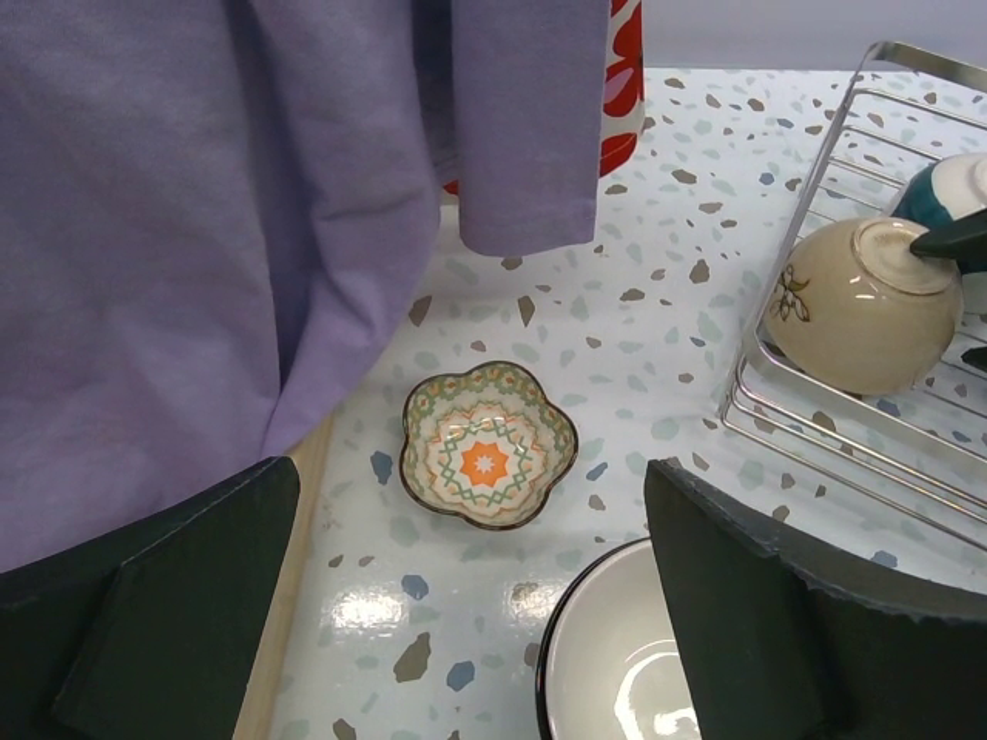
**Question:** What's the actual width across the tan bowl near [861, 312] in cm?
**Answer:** 10.0 cm

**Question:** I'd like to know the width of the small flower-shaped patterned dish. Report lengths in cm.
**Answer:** 9.7 cm

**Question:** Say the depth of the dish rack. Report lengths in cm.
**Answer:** 38.3 cm

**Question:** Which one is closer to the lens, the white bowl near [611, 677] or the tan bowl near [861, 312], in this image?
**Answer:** the white bowl

